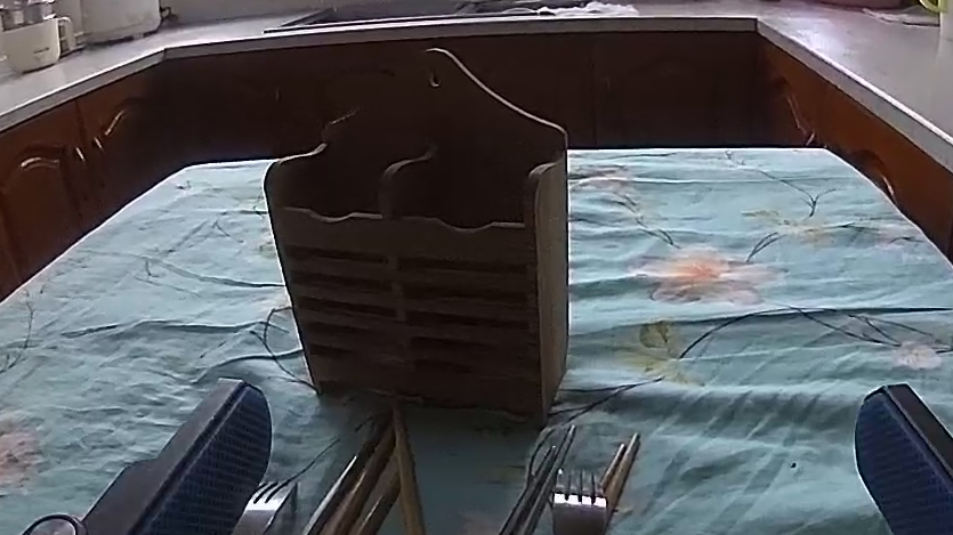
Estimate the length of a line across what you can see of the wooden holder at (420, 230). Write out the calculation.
True size ≈ 18.5 cm
Edge pixels: (416, 58), (416, 399)
Size in pixels = 399 − 58 = 341 px
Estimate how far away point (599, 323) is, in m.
0.444
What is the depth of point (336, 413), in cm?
35.9
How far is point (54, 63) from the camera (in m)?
1.457
